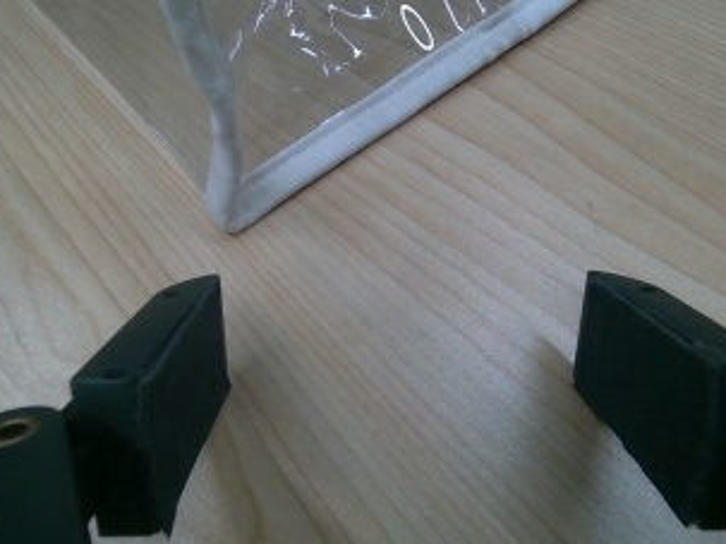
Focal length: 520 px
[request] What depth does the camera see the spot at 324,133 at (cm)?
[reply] 13.4 cm.
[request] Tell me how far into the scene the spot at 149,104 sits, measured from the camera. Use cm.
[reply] Depth: 14.4 cm.
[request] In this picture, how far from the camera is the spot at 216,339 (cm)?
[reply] Its depth is about 8.5 cm.
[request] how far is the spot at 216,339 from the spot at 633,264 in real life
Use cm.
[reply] It comes to 9.4 cm.
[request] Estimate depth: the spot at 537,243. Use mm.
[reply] Its depth is about 122 mm.
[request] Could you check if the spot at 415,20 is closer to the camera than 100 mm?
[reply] Nope
